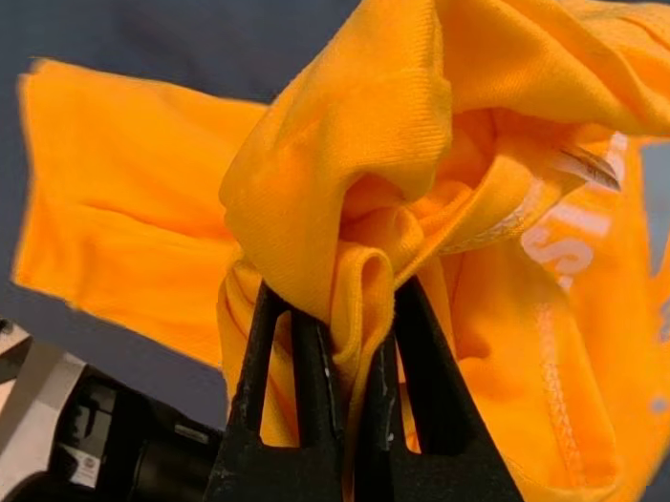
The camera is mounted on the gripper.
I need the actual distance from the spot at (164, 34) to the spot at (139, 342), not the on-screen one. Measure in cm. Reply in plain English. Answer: Close to 14.6 cm.
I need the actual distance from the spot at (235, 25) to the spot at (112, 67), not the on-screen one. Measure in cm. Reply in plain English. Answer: Close to 5.9 cm.
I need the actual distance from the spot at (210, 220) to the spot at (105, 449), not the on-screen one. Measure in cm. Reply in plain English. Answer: Close to 63.8 cm.
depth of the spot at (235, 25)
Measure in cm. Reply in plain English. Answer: It's roughly 27.7 cm from the lens.
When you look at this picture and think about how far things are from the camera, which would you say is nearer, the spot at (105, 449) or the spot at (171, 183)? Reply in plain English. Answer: The spot at (171, 183) is nearer.
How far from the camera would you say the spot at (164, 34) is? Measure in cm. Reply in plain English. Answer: Approximately 27.6 cm.
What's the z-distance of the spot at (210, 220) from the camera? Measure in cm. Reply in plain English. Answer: 25.5 cm, roughly.
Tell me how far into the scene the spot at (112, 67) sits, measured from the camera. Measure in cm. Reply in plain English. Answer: Its depth is about 27.5 cm.
